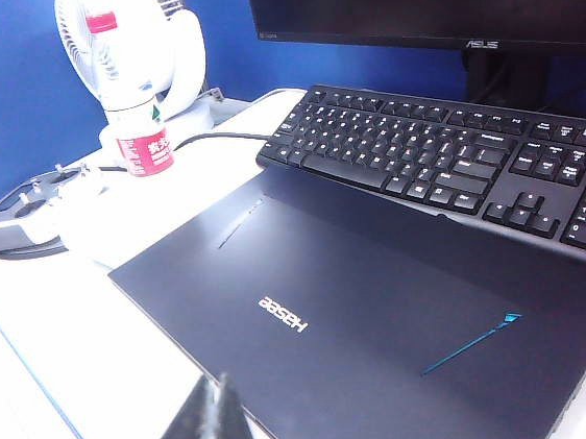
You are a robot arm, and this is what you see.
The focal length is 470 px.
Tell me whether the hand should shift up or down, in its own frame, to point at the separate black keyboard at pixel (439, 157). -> Move down.
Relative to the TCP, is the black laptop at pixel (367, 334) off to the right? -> yes
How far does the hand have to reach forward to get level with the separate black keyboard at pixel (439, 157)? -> Around 0.379 meters forward.
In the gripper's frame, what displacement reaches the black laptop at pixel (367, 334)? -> Move the gripper 0.083 meters right, 0.180 meters down and 0.178 meters forward.
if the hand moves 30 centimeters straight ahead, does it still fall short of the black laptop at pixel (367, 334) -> no
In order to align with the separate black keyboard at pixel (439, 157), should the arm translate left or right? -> Going by the photo, right.
